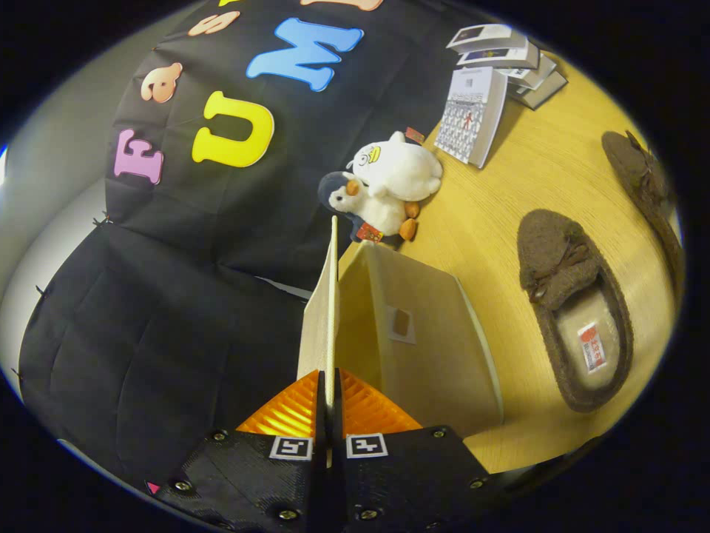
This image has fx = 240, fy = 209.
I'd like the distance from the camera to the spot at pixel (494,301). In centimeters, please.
Approximately 29 centimeters
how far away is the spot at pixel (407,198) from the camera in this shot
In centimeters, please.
Approximately 49 centimeters
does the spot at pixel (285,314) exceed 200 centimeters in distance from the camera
No
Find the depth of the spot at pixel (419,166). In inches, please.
Approximately 17 inches
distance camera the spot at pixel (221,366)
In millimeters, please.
Approximately 727 millimeters
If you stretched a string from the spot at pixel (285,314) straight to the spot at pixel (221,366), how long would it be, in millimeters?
Approximately 396 millimeters
